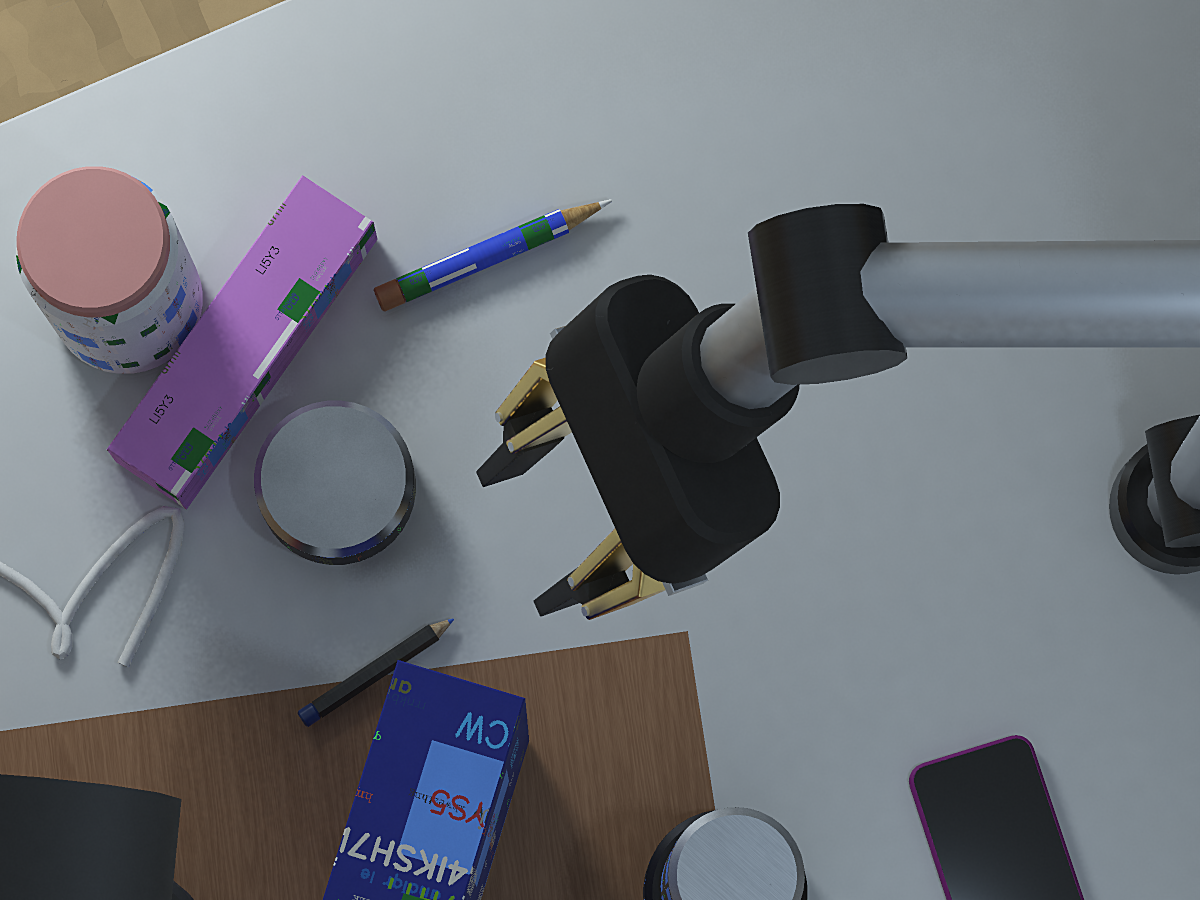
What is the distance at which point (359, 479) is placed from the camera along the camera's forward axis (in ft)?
5.577

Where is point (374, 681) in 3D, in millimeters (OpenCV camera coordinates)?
(-120, 123, 1709)

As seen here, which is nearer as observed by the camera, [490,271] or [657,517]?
[657,517]

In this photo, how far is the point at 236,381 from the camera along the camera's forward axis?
5.594ft

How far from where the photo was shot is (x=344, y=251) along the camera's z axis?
171.9 cm

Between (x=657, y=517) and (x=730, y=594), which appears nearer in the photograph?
(x=657, y=517)

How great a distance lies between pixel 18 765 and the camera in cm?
170.4

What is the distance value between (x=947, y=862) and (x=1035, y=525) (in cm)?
18.9

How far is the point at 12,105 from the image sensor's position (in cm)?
245.9

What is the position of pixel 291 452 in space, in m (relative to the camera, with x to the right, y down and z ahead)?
(-0.164, 0.001, 1.702)

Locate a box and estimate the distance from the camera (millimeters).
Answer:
(243, 342), 1709 millimeters

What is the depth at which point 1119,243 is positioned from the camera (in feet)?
4.063

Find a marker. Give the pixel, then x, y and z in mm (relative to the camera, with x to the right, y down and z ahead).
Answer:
(482,255), at (-64, -106, 1745)

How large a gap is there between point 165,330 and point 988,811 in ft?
1.653

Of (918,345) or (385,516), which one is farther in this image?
(385,516)

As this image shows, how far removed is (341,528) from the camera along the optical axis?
5.561 feet

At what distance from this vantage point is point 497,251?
1.746 metres

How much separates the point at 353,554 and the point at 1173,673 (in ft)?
1.457

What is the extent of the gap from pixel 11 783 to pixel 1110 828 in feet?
2.756
